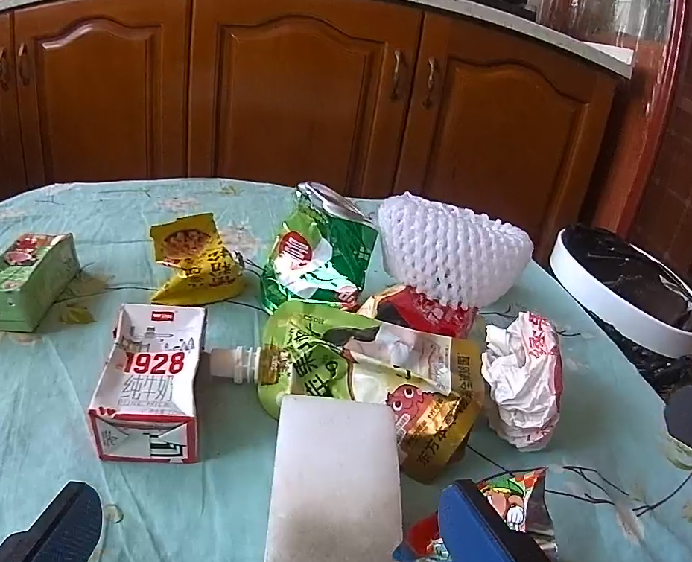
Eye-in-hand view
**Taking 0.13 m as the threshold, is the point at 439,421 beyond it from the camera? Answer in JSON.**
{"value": true}

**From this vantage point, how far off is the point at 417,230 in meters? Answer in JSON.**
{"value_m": 0.243}

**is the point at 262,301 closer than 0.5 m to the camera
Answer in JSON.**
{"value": true}

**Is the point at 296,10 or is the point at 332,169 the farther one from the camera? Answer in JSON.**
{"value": "point at 332,169"}

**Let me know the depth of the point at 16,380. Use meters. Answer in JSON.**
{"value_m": 0.202}

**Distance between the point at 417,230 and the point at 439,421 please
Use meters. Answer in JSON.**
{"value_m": 0.100}

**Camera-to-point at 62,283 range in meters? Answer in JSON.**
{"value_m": 0.279}

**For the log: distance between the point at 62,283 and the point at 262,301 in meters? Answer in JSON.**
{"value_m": 0.144}

